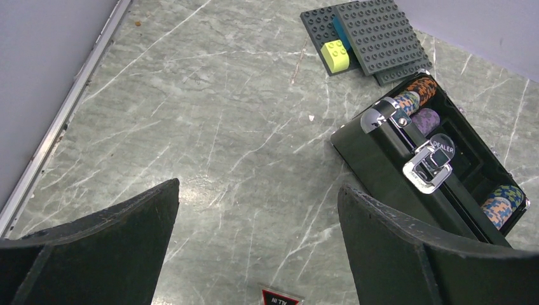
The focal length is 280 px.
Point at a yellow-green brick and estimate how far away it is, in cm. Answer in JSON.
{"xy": [334, 51], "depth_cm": 45.5}
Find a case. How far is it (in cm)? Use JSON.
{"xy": [436, 187], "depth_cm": 18.9}
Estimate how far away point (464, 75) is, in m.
0.55
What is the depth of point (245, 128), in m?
0.42
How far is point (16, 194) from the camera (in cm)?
34.6
